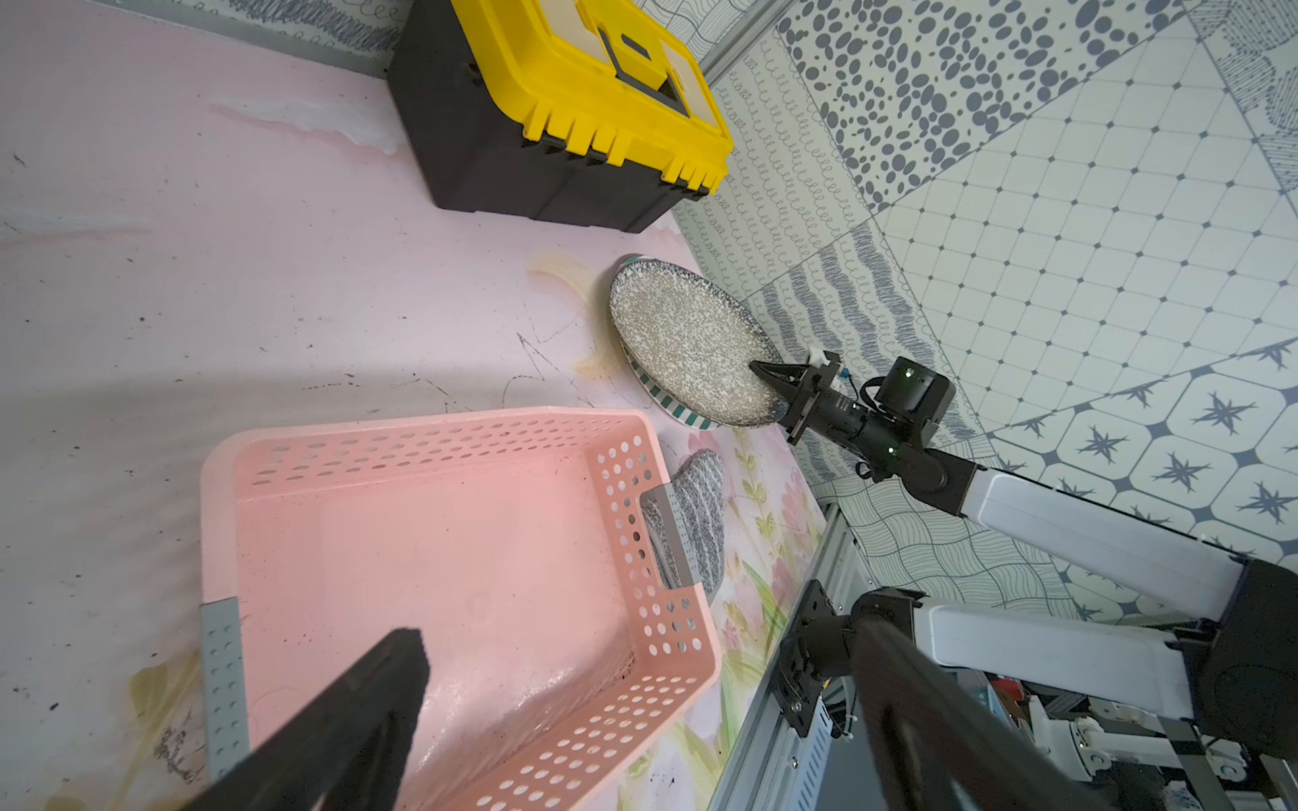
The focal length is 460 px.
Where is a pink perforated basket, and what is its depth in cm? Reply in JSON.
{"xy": [462, 528], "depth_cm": 33.1}
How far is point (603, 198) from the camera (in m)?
0.53
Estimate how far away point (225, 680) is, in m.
0.17
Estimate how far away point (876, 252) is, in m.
0.71
